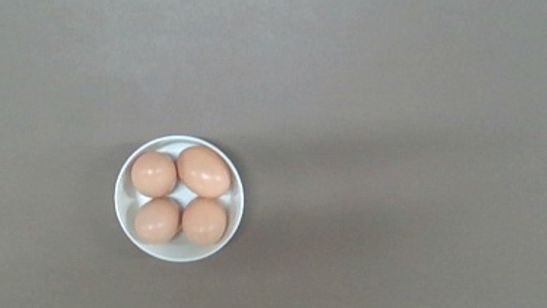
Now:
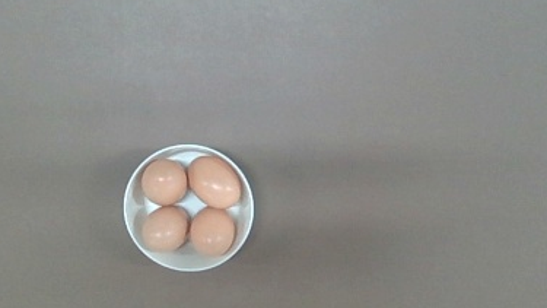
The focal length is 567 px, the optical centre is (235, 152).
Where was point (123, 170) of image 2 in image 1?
[113, 164]
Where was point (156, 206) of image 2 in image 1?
[147, 198]
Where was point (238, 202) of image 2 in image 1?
[228, 190]
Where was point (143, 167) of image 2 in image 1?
[132, 160]
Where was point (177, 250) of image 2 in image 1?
[170, 241]
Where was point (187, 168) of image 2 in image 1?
[176, 159]
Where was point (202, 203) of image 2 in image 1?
[192, 193]
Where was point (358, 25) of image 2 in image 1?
[339, 8]
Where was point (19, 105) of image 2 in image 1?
[7, 106]
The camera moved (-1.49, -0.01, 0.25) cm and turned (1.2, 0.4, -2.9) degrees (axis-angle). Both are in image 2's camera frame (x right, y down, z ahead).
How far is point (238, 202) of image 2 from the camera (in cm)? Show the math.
Match in image 1: (228, 190)
Lens distortion: small
With the camera's turn undone = (228, 190) rotated by (-1.2, -0.4, 2.9) degrees = (222, 201)
Shift in x = 222 - 238 = -16 px
Pixels from centre = 222 - 235 = -13 px
Depth = (focal length * move right - pixels from centre * move ahead) / shift = (567 * (-1.49) - (-13) * 0.25) / (-16) = (-844.83 - (-3.25)) / (-16) = -841.58 / (-16) = 52.6 cm
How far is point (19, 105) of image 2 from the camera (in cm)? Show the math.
Match in image 1: (7, 106)
Lens distortion: small
With the camera's turn undone = (7, 106) rotated by (-1.2, -0.4, 2.9) degrees = (5, 106)
Shift in x = 5 - 19 = -14 px
Pixels from centre = 5 - 235 = -230 px
Depth = (focal length * move right - pixels from centre * move ahead) / shift = (567 * (-1.49) - (-230) * 0.25) / (-14) = (-844.83 - (-57.5)) / (-14) = -787.33 / (-14) = 56.2 cm
